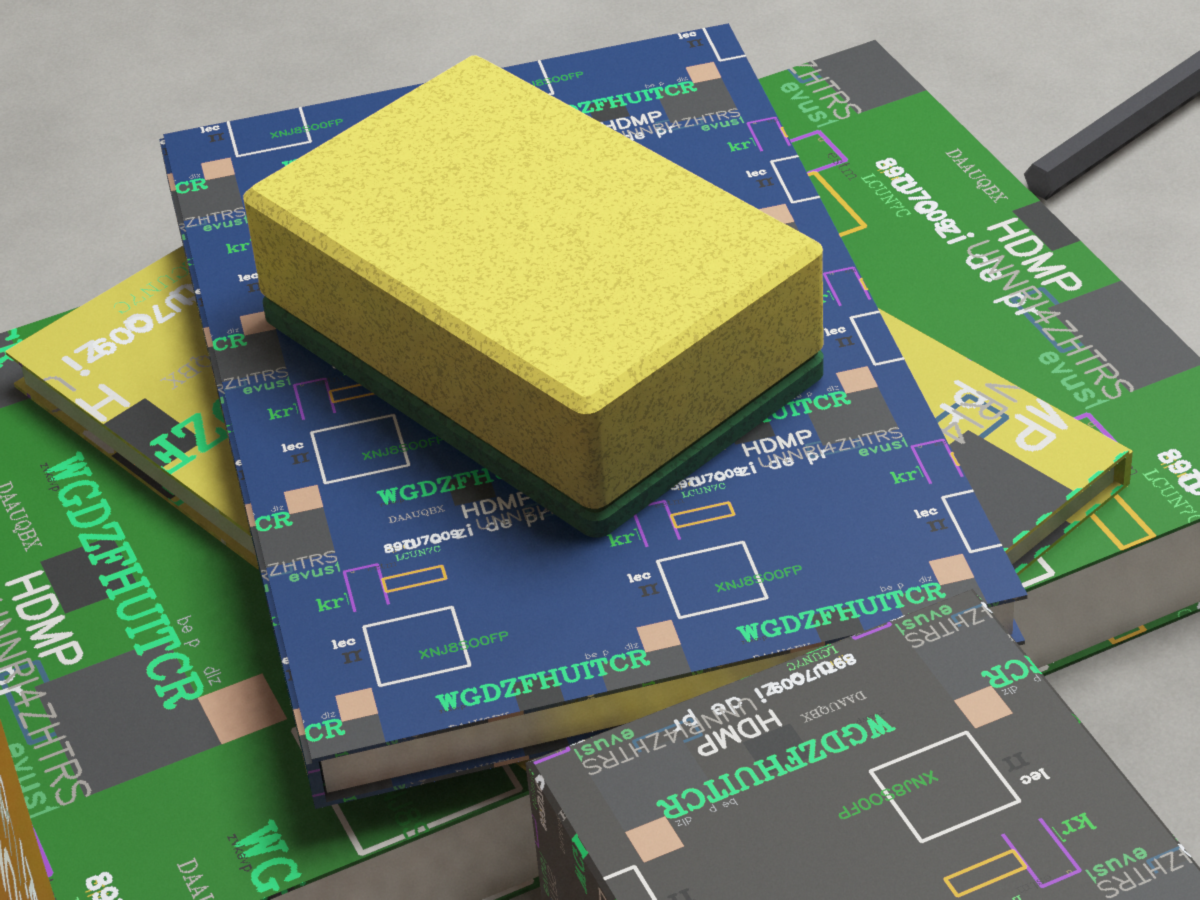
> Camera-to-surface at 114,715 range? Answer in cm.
49.7
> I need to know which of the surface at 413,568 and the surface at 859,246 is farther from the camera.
surface at 859,246
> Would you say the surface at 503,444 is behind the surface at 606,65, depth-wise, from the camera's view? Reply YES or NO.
NO.
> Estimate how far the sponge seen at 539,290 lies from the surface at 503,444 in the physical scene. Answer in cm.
2.8
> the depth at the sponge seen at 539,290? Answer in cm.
49.3
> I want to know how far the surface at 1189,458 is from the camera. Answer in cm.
52.9
